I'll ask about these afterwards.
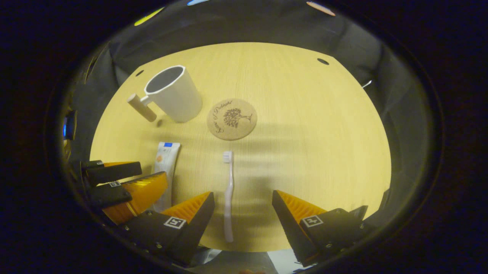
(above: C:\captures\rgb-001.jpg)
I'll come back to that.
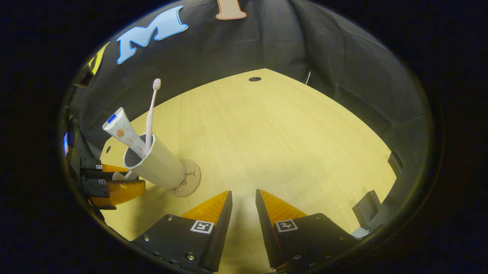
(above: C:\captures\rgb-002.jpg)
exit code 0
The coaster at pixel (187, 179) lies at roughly 0.22 metres from the camera.
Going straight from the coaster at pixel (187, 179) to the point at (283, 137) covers 0.21 metres.
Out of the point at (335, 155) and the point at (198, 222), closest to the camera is the point at (198, 222).
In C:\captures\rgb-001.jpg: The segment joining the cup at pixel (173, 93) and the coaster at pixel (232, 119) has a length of 0.13 metres.
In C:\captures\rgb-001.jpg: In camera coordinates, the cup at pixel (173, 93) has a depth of 0.16 metres.
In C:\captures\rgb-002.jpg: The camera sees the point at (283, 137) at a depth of 0.24 metres.
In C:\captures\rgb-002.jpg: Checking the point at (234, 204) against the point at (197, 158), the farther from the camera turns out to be the point at (197, 158).
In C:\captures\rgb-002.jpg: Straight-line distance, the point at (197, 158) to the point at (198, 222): 0.18 metres.
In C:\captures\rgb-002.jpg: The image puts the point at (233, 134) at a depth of 0.26 metres.
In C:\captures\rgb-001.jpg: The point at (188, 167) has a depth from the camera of 0.22 metres.
